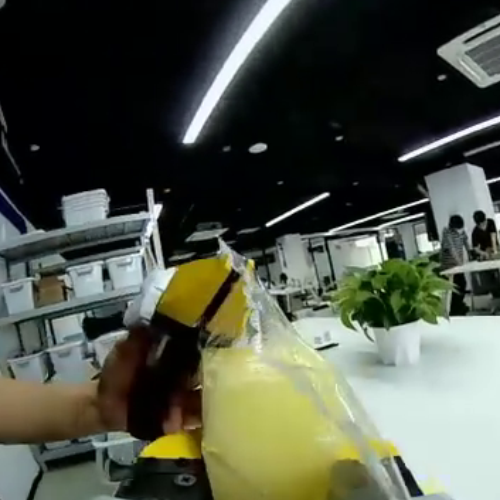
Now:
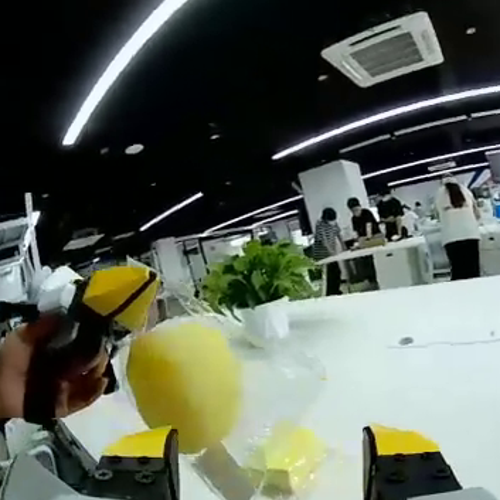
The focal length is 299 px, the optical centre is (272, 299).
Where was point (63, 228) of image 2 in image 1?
[186, 221]
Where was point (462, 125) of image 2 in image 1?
out of view
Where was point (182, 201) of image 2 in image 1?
[308, 200]
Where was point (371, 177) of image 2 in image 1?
[496, 182]
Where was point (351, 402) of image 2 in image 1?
[475, 454]
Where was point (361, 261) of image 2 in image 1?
[487, 273]
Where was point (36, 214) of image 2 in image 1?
[158, 207]
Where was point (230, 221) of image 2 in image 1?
[356, 221]
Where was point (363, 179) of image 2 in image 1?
[488, 184]
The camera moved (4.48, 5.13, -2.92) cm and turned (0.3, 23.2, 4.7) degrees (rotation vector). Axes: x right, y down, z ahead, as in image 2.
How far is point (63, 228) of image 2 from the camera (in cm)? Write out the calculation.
Match in image 1: (186, 221)
Lens distortion: too large to triangulate
Estimated depth ≈ 424.8 cm
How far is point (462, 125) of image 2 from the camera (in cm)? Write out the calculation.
Match in image 1: out of view, so can't triangulate
Estimated depth ≈ 398.3 cm
